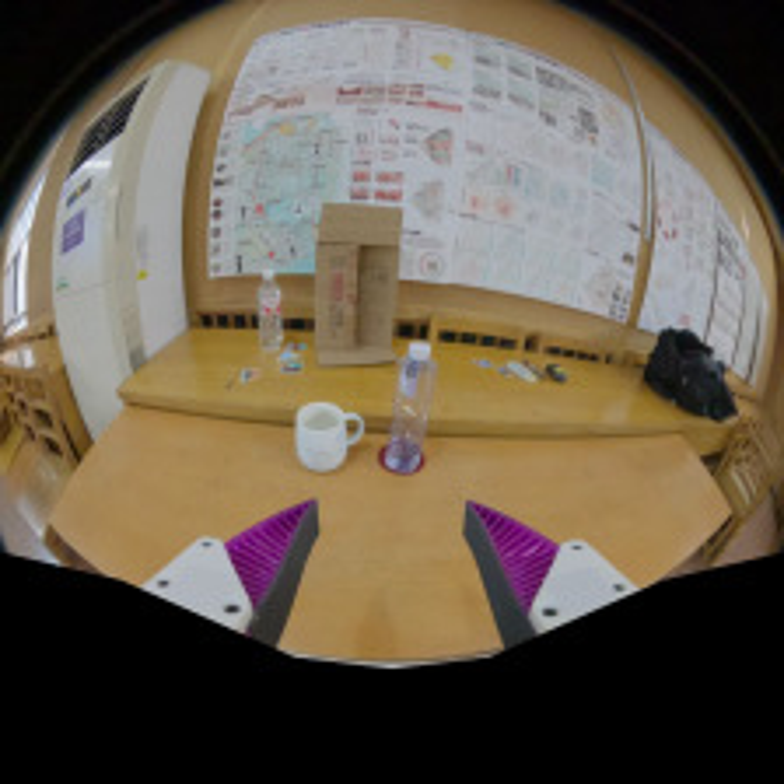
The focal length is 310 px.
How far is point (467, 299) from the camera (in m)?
0.99
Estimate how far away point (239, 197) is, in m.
0.77
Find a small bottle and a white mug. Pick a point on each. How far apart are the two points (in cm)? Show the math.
Small bottle: at (418, 372), depth ≈ 44.9 cm
White mug: at (313, 435), depth ≈ 47.1 cm
Difference in the image plane ≈ 19.0 cm
Depth difference = 47.1 - 44.9 = 2.2 cm
Distance = √(difference in the image plane² + depth difference²) = √(19.0² + 2.2²) = 19.1 cm
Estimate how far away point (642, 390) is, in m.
0.89
